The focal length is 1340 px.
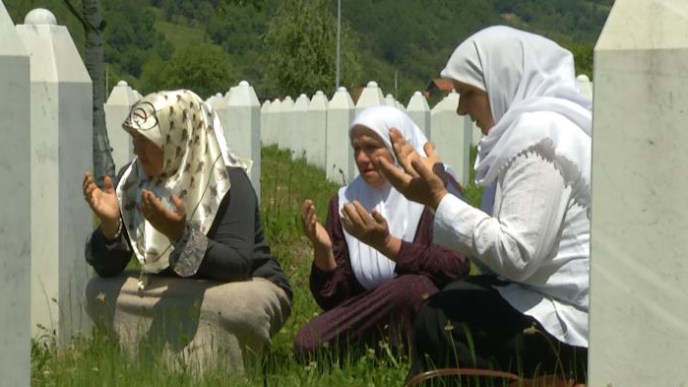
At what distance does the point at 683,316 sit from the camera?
3155 mm

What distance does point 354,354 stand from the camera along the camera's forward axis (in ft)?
20.5

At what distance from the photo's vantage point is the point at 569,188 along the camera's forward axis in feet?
15.6

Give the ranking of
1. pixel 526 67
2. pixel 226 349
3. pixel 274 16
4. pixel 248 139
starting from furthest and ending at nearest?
pixel 274 16, pixel 248 139, pixel 226 349, pixel 526 67

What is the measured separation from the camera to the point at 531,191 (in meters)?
4.72

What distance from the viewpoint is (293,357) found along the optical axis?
6.25 meters

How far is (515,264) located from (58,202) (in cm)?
256

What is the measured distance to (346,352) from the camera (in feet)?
20.3

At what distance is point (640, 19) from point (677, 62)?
14cm

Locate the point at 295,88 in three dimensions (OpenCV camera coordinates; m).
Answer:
(-2.58, -5.64, 71.54)

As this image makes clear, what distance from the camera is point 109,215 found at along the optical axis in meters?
6.07

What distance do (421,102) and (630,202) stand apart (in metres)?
12.2

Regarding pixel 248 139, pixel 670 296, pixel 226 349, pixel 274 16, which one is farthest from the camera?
pixel 274 16

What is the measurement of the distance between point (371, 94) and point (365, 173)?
9.03 m

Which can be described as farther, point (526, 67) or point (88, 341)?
point (88, 341)

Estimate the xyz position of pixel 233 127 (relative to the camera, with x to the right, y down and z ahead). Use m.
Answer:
(-0.95, -0.57, 11.46)

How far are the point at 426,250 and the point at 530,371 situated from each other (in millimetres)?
1206

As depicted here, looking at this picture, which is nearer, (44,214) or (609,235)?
(609,235)

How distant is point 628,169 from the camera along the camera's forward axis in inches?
125

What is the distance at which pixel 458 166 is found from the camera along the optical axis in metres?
16.0

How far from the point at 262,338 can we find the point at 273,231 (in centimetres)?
484

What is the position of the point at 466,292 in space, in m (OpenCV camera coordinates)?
(0.46, 0.38, 5.08)
